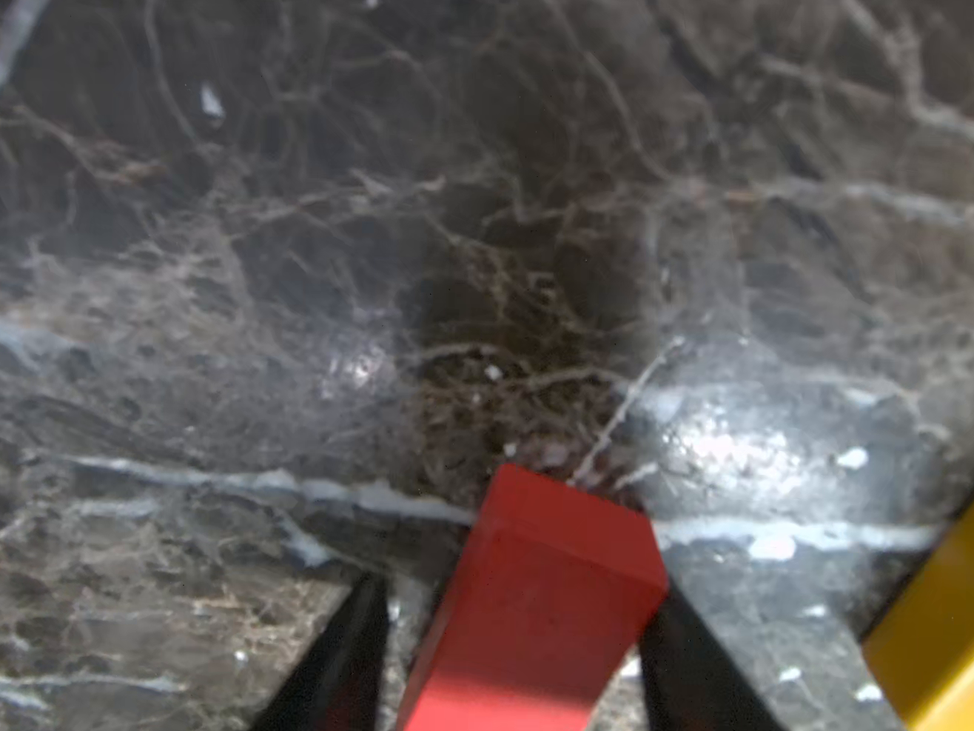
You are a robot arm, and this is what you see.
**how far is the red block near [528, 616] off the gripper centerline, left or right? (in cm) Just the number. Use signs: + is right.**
0.4

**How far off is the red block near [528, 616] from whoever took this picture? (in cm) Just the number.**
7.9

